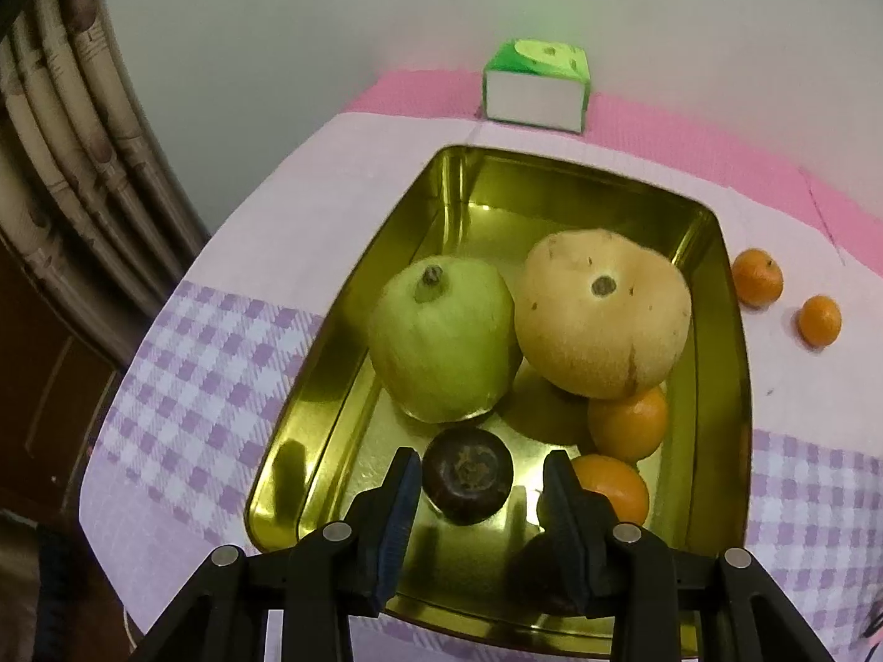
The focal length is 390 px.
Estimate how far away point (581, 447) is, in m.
0.169
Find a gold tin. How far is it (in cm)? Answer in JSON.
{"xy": [737, 386], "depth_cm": 13.9}
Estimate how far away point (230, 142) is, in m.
0.550
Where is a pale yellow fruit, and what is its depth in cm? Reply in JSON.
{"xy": [603, 321], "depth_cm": 11.7}
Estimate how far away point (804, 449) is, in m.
0.165
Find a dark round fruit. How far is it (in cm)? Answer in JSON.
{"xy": [469, 474], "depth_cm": 14.2}
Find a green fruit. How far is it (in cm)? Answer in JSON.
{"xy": [444, 340], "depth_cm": 13.2}
